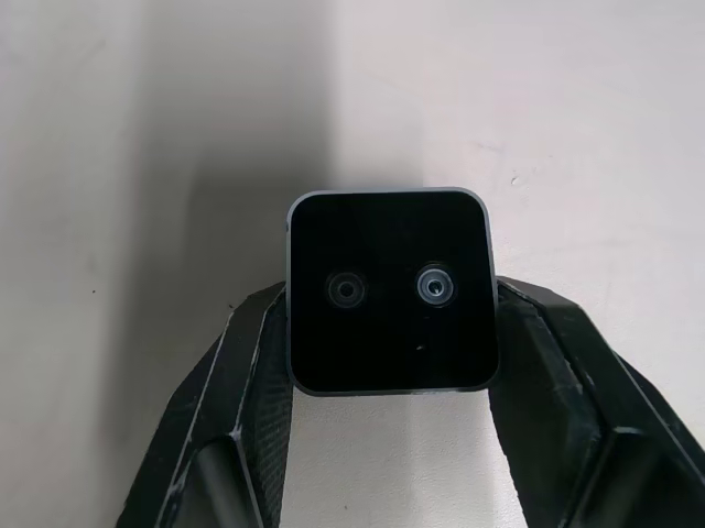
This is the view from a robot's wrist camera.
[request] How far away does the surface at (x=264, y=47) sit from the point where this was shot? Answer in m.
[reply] Approximately 0.128m
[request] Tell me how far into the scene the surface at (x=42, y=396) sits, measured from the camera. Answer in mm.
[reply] Approximately 100mm
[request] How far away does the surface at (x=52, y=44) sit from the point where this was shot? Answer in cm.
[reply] Approximately 12.2cm
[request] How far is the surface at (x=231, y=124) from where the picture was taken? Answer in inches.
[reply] Approximately 4.8in
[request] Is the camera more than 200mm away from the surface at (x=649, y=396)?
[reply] No
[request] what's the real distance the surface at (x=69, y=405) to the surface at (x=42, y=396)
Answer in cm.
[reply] Approximately 0.7cm
